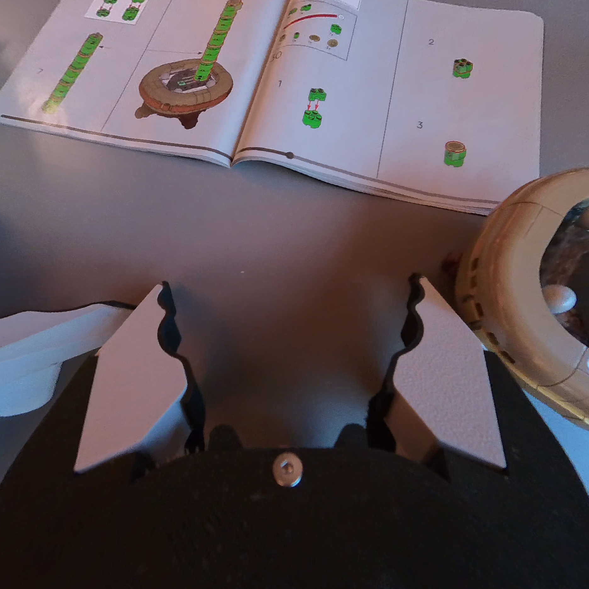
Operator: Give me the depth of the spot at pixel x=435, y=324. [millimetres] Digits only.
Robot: 93
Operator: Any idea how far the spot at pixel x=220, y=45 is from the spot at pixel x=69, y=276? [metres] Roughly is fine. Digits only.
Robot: 0.20
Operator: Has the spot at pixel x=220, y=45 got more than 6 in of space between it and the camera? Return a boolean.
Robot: true
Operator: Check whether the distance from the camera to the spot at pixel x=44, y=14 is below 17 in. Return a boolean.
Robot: true
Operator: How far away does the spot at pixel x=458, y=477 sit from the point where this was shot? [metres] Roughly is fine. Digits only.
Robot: 0.05
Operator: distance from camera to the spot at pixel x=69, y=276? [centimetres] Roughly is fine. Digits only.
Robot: 15
